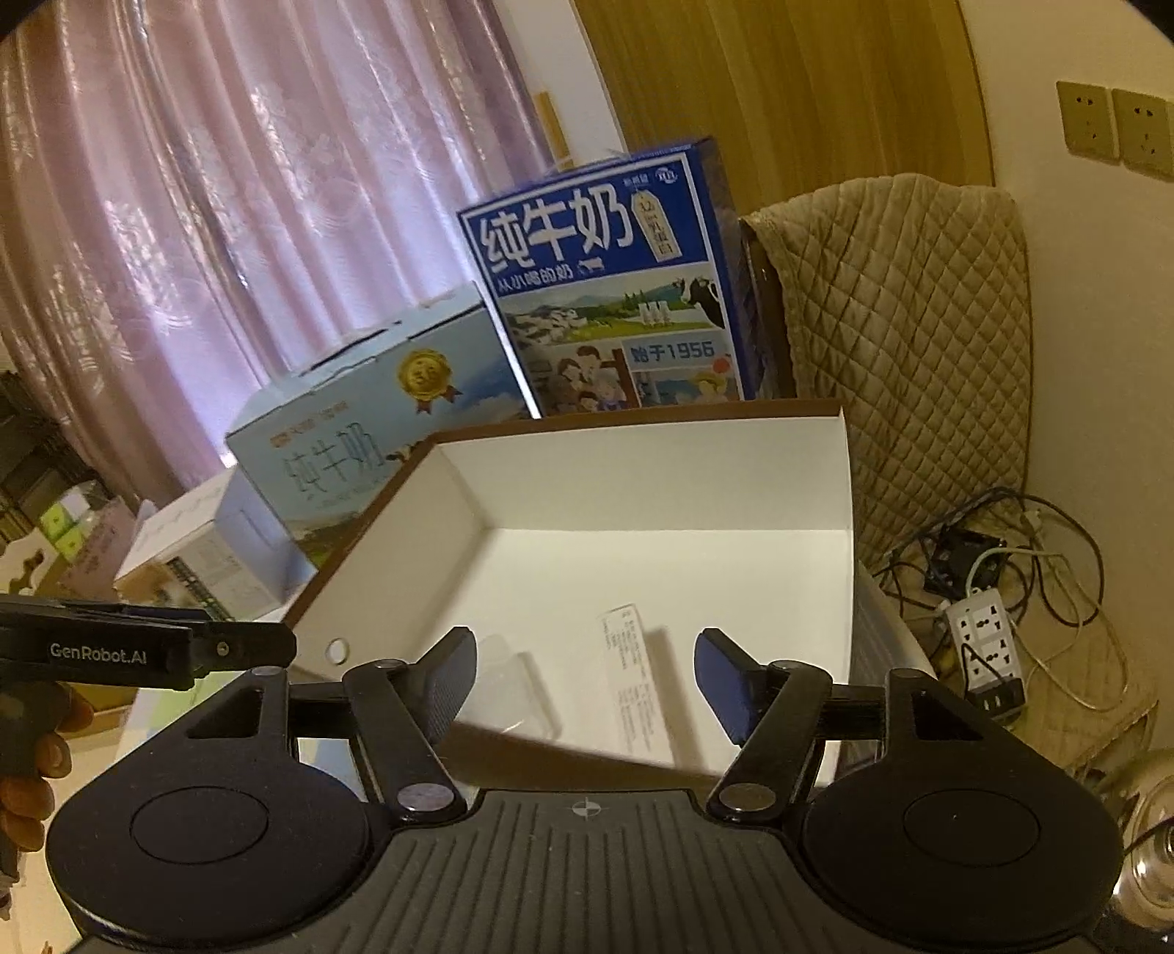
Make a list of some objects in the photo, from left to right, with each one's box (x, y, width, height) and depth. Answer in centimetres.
- white cardboard box: [114, 468, 196, 152]; 48.5 cm
- blue milk carton box: [227, 284, 305, 282]; 45.6 cm
- white open box: [286, 401, 568, 386]; 41.7 cm
- blue milk carton box: [459, 139, 314, 275]; 43.0 cm
- clear plastic container: [459, 635, 100, 105]; 37.6 cm
- beige quilted chair: [746, 174, 286, 394]; 51.4 cm
- black power adapter: [923, 525, 86, 76]; 67.0 cm
- white power strip: [945, 589, 80, 131]; 50.6 cm

